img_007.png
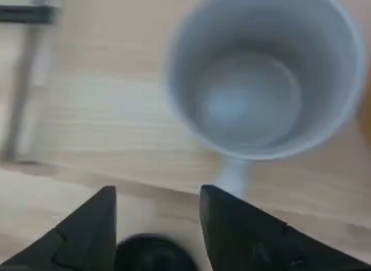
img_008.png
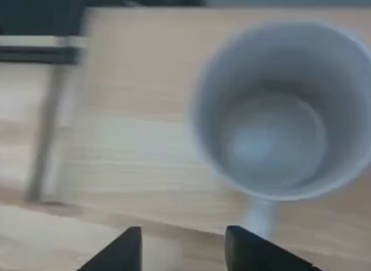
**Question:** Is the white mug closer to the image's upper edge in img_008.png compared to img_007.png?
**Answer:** no

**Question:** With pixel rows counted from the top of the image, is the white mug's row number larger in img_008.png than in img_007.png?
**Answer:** yes

